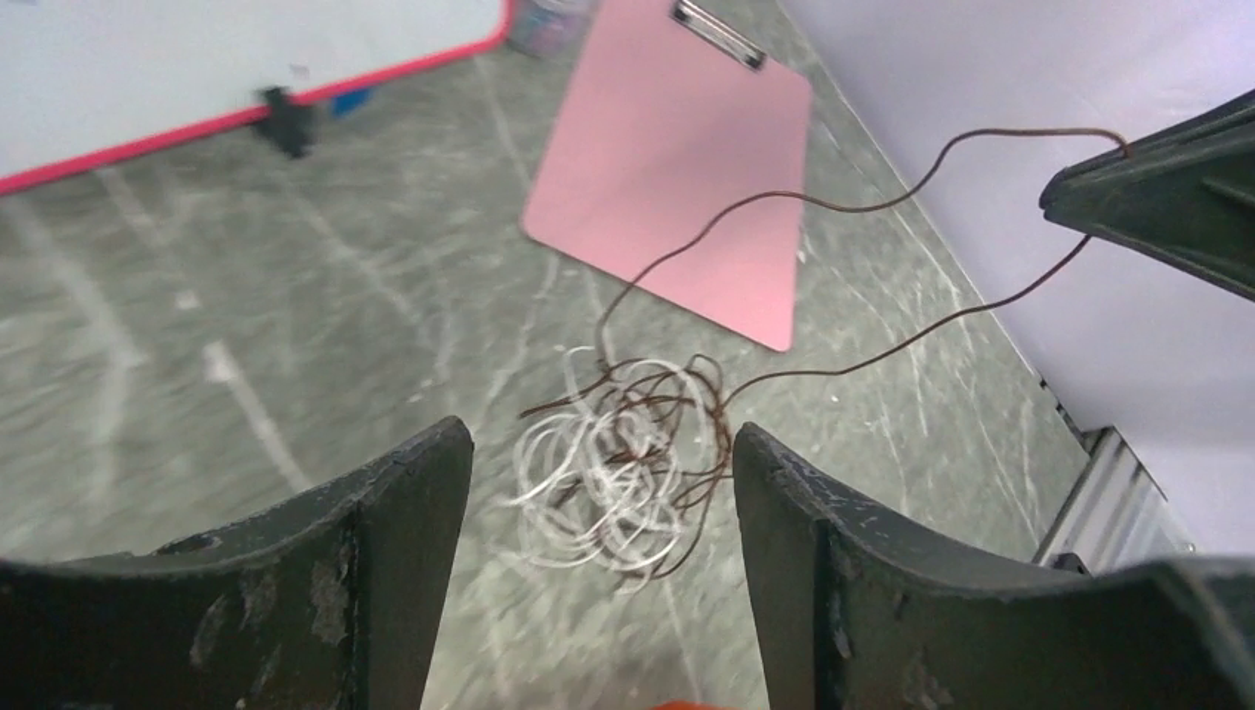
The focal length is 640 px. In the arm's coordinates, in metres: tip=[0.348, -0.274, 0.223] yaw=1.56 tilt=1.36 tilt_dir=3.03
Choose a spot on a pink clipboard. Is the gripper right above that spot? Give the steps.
Pink clipboard: pixel (677, 139)
Going straight down, the gripper lands at: (428, 555)
Gap right in the image ≈ 0.143 m
Gap up in the image ≈ 0.329 m
Image right, in the arm's axes = (cos(yaw), sin(yaw)) = (cos(1.56), sin(1.56)) = (0.011, 1.000)
Image up, in the arm's axes = (-sin(yaw), cos(yaw)) = (-1.000, 0.011)
Move = gap right × image right + gap up × image up = 0.143 × (0.011, 1.000) + 0.329 × (-1.000, 0.011) = (-0.327, 0.147) m
Goal = tip + move = (0.348, -0.274) + (-0.327, 0.147) = (0.021, -0.127) m
Distance to move = √((-0.327)² + 0.147²) = 0.359 m
Lined up (within 0.02 m)? 0.359 ≥ 0.02, so no
